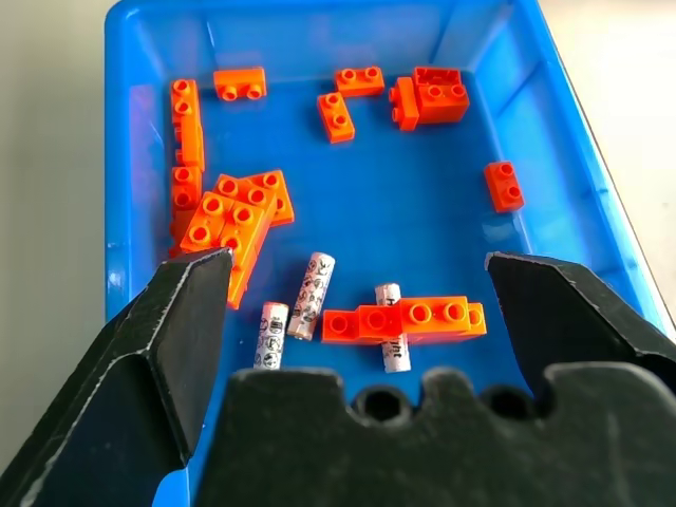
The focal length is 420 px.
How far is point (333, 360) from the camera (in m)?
0.211
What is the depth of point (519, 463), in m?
0.042
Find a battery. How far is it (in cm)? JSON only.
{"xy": [320, 268], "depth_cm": 22.3}
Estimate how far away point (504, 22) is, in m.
0.237
